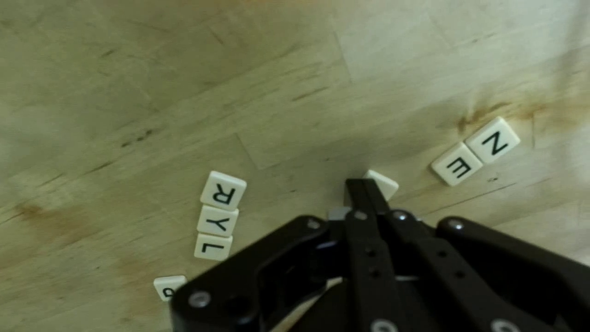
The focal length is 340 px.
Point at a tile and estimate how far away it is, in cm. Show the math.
Pixel: (457, 164)
Edges: (441, 177), (472, 153)
Apparent size = √((472 − 441)² + (177 − 153)²) = 39 px
Physical size ≈ 1.8 cm
Distance = focal length × physical size / apparent size = 340 × 1.8 / 39 = 15.7 cm
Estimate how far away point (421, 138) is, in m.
0.162
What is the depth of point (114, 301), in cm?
21.7
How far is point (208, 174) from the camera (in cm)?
16.6
